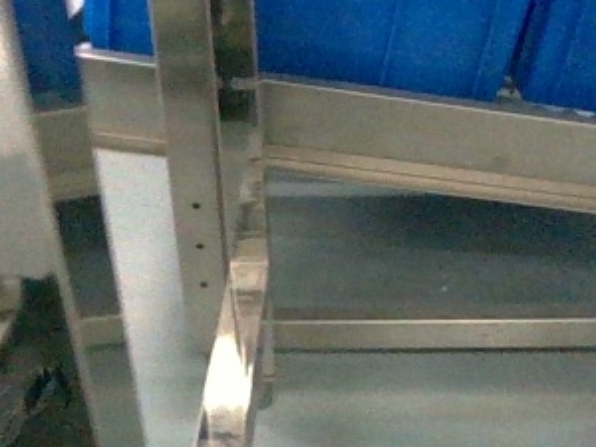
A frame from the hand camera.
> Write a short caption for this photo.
A close, slightly grainy view of a shiny metal rack with blue plastic containers on it.
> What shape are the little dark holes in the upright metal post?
Small and round
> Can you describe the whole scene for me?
A metal frame fills most of the view, with an upright post on the left side and rails running across to the right. Blue plastic containers sit along the top, and a grey surface shows behind and below the rails. A bright reflection shines off a metal bar near the bottom, and the lower left corner is dark and cluttered.
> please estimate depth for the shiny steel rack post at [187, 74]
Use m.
0.724
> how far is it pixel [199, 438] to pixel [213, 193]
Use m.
0.278
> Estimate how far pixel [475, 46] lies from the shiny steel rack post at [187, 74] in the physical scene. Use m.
0.309
